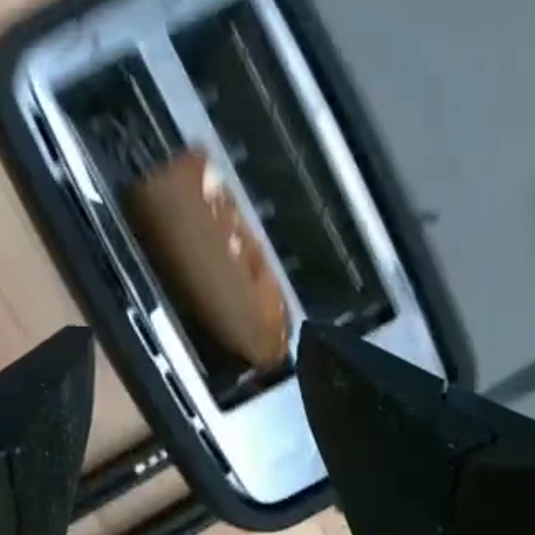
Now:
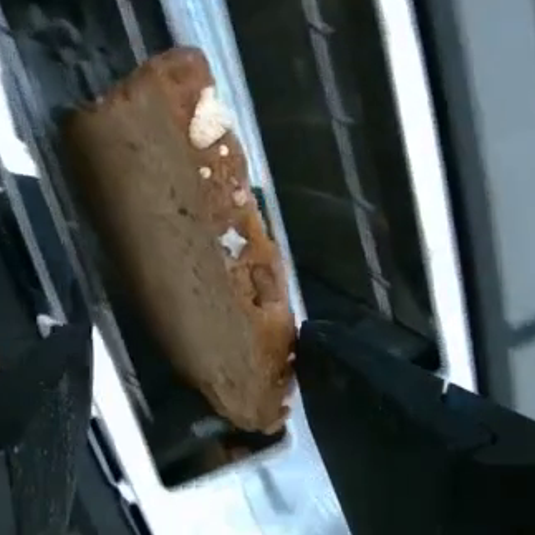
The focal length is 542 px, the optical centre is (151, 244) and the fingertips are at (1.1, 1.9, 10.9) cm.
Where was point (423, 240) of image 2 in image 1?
[362, 227]
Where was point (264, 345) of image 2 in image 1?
[262, 302]
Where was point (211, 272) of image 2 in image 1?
[225, 264]
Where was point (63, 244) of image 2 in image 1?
[138, 265]
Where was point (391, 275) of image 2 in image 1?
[352, 254]
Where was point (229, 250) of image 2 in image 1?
[234, 251]
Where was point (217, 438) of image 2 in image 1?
[255, 381]
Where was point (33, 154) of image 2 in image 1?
[111, 213]
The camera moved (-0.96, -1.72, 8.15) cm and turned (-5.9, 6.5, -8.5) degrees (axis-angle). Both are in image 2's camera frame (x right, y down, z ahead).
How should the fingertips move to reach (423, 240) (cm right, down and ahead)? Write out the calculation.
Match in image 1: (362, 227)
Lens distortion: small
Without the rotation = (362, 227) rotated by (5.9, -6.5, 8.5) degrees = (299, 199)
Disparity in x = 299 - 423 = -124 px
Pixels from centre = 299 - 151 = 148 px
Depth = (focal length * move right - pixels from centre * move ahead) / disparity = (542 * (-0.96) - 148 * 8.15) / (-124) = (-520.32 - 1206.2) / (-124) = -1726.52 / (-124) = 13.9 cm
Right of the camera = (x - centre x) * depth / focal length = (423 - 151) * 13.9 / 542 = 7.0 cm
Down from the camera = (y - centre y) * depth / focal length = (240 - 244) * 13.9 / 542 = -0.1 cm
From the fingertips = (right, down, depth) - fingertips = (7.0, -0.1, 13.9) - (1.1, 1.9, 10.9) = (5.9, -2.0, 3.0) cm
Between the fingers? no
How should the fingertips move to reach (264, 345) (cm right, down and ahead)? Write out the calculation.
Match in image 1: (262, 302)
Lens distortion: small
Without the rotation = (262, 302) rotated by (5.9, -6.5, 8.5) degrees = (193, 257)
Disparity in y = 257 - 345 = -88 px
Pixels from centre = 257 - 244 = 13 px
Depth = (focal length * move down - pixels from centre * move ahead) / disparity = (542 * (-1.72) - 13 * 8.15) / (-88) = (-932.24 - 105.95) / (-88) = -1038.19 / (-88) = 11.8 cm
Right of the camera = (x - centre x) * depth / focal length = (264 - 151) * 11.8 / 542 = 2.5 cm
Down from the camera = (y - centre y) * depth / focal length = (345 - 244) * 11.8 / 542 = 2.2 cm
From the fingertips = (right, down, depth) - fingertips = (2.5, 2.2, 11.8) - (1.1, 1.9, 10.9) = (1.4, 0.3, 0.9) cm
Between the fingers? maybe
